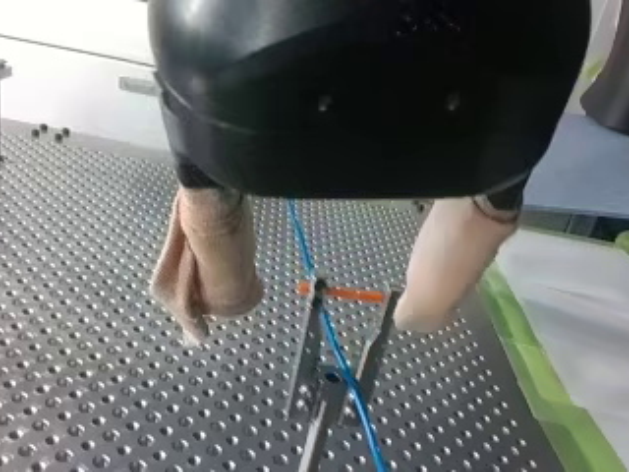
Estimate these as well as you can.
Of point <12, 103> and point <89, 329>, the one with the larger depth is point <12, 103>.
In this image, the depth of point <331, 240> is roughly sixty-seven centimetres.
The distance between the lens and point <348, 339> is forty-nine centimetres.
